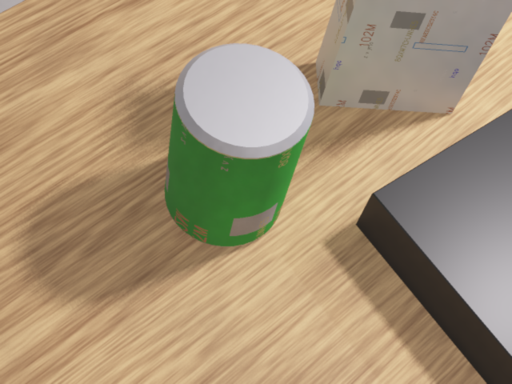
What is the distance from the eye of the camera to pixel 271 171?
1.496 feet

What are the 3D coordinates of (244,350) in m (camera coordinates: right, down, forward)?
(-0.007, 0.091, 0.498)

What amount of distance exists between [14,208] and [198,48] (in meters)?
0.17

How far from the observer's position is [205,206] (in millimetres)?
487

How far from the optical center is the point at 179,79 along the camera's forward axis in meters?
0.45

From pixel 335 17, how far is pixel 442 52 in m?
0.07

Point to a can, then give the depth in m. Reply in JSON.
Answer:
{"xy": [235, 142], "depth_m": 0.436}

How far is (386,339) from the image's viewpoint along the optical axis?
514mm

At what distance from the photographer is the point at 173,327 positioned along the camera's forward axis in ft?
1.64

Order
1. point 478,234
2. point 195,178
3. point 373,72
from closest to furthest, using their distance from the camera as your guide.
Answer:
point 195,178
point 478,234
point 373,72

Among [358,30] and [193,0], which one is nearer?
[358,30]

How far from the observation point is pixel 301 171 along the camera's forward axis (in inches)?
22.22

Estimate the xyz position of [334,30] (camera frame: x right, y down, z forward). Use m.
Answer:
(0.050, -0.104, 0.555)

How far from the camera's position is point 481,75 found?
62.8 centimetres

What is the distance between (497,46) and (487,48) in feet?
0.35

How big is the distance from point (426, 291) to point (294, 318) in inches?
3.16

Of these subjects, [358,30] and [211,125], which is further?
[358,30]

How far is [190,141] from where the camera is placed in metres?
0.45
